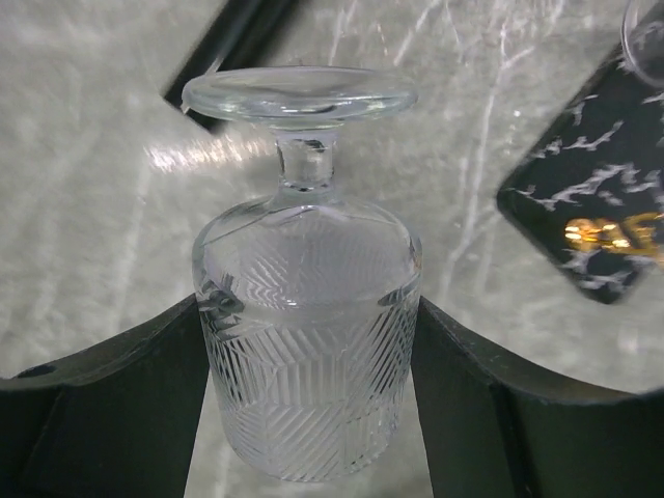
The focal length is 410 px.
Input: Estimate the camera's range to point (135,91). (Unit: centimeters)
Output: I'd estimate 26.1 cm.
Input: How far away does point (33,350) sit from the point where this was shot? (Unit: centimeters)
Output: I'd estimate 27.6 cm.
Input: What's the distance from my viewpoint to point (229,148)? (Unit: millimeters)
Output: Maybe 276 mm.
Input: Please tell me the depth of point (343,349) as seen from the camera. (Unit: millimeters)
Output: Approximately 108 mm.
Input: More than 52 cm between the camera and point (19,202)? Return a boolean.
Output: false
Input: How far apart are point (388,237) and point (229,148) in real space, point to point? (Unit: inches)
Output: I'd say 7.8 in.
